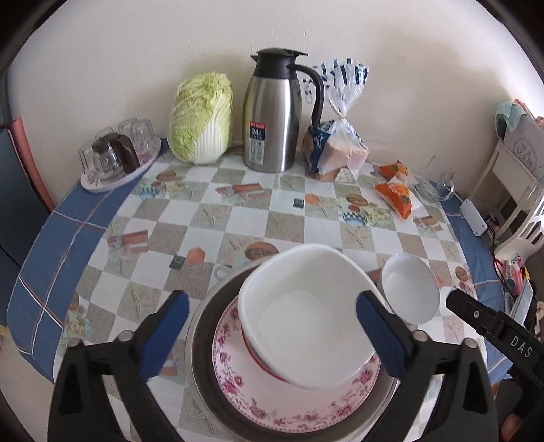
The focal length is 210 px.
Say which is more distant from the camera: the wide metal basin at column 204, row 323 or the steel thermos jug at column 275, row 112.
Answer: steel thermos jug
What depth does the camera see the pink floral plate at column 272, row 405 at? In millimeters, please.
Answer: 159
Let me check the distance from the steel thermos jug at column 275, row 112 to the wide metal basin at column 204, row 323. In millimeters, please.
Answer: 374
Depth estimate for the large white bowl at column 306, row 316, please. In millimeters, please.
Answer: 184
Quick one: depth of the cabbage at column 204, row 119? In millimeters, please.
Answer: 349
